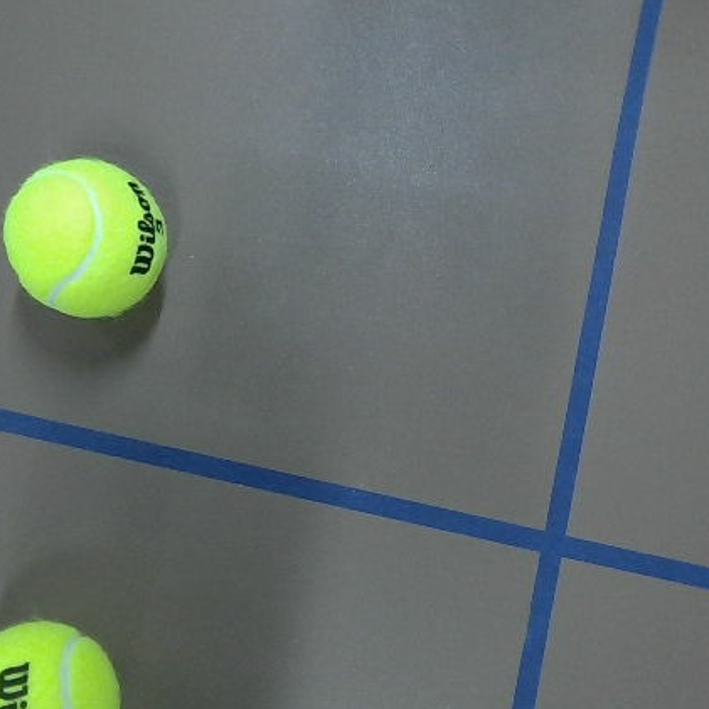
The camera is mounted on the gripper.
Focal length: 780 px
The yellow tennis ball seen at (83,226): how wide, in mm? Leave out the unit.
66
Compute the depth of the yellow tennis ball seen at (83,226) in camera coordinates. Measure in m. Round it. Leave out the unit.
0.32
